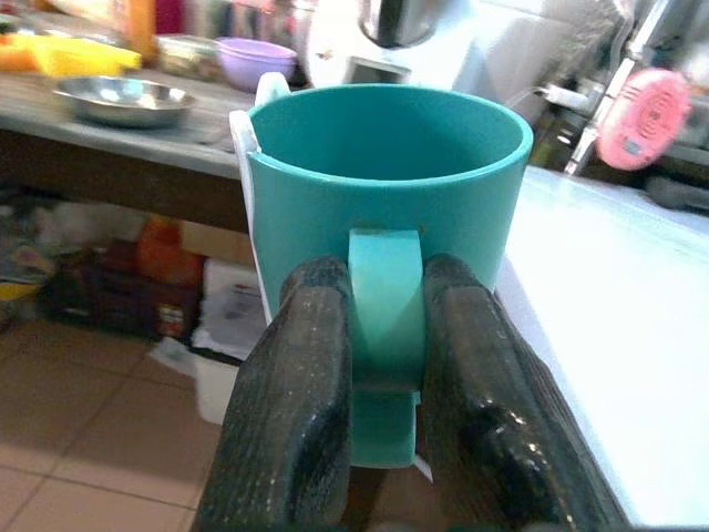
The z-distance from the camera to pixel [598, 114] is 74 cm.
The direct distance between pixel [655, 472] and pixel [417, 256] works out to 21 cm.
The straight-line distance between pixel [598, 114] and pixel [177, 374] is 111 cm.
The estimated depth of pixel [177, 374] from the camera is 116 cm.
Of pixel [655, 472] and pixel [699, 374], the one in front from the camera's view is pixel [655, 472].
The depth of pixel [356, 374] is 8 cm.
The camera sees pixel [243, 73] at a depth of 82 cm.
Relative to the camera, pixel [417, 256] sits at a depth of 9 cm.
